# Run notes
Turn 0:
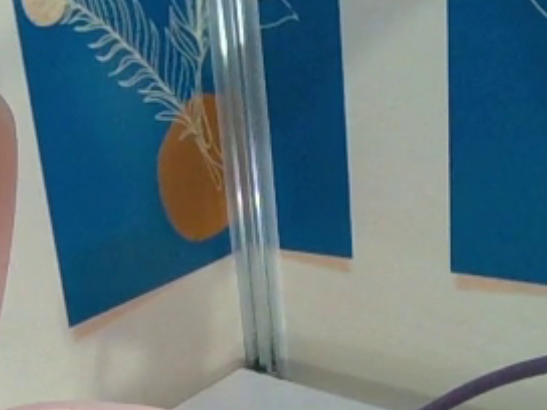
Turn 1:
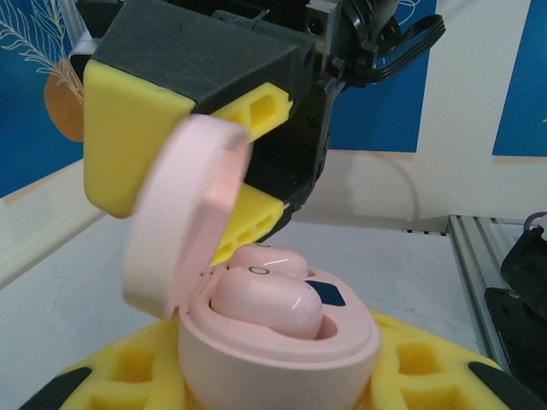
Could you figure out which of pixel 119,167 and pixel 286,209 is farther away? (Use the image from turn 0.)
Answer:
Pixel 286,209.
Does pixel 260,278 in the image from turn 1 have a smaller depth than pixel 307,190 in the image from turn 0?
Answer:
Yes.
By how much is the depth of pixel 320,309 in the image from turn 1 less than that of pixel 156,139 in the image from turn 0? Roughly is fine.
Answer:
768 millimeters.
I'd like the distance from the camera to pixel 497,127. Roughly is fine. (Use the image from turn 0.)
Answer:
~764 millimeters.
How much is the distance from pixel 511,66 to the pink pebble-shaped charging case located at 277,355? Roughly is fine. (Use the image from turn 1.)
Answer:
~635 millimeters.
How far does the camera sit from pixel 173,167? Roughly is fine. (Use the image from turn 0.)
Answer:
~856 millimeters.
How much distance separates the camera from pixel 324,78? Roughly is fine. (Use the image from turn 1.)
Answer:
~121 millimeters.
